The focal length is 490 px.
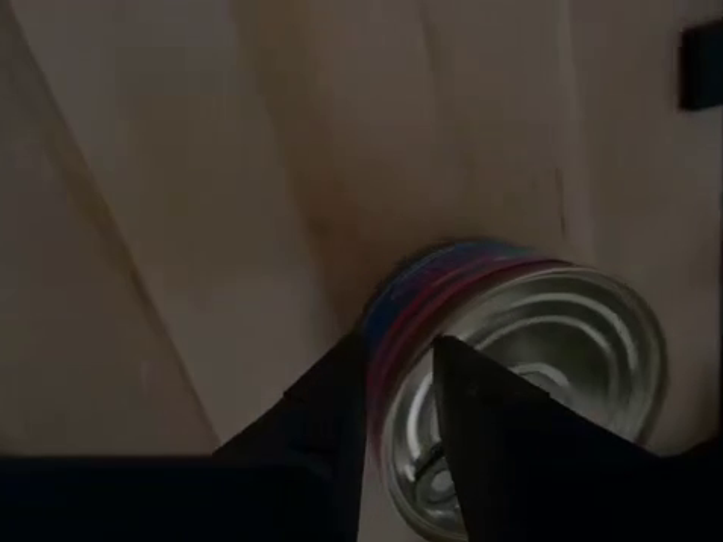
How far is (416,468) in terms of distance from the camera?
132 millimetres

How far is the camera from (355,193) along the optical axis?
0.147m

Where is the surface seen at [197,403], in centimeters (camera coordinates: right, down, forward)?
(-5.1, 4.2, 15.3)

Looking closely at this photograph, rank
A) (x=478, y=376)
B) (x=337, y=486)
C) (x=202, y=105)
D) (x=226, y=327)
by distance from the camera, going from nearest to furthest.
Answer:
1. (x=337, y=486)
2. (x=478, y=376)
3. (x=202, y=105)
4. (x=226, y=327)

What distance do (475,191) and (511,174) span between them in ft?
0.046

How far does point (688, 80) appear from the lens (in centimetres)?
16.7

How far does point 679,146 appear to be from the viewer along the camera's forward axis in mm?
177

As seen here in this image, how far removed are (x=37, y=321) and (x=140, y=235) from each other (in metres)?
0.036

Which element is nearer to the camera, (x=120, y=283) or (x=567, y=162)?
(x=120, y=283)

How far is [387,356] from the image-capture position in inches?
5.25

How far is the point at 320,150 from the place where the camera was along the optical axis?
0.140m

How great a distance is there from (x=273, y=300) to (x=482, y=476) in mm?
90

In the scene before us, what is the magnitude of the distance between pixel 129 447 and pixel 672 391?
0.222 m

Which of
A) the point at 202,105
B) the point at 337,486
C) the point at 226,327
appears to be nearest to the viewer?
the point at 337,486

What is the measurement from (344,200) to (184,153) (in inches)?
1.83

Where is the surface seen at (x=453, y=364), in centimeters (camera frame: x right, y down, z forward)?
(1.7, 1.7, 8.9)

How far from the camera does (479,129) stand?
153 millimetres

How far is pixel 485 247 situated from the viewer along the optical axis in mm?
154

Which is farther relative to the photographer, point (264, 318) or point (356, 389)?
point (264, 318)

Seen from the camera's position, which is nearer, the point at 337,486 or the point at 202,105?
the point at 337,486

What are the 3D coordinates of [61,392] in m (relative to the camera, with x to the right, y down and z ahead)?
(-0.086, 0.035, 0.139)

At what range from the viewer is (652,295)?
19.6 cm
